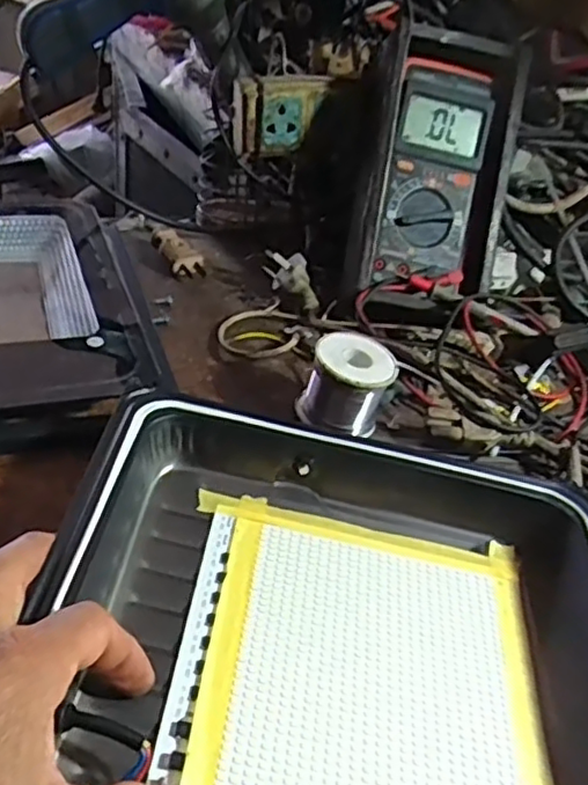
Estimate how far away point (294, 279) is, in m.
0.538
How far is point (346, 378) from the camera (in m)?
0.411
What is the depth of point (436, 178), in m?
0.496
